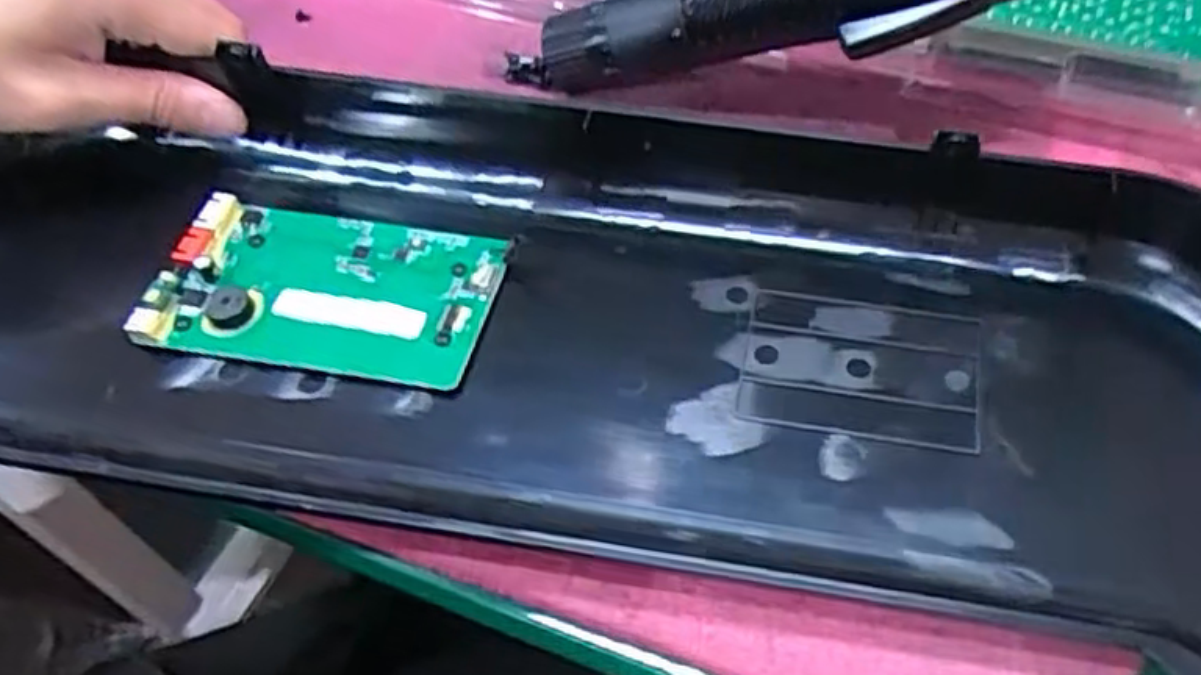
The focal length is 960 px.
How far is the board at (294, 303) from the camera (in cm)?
31.6
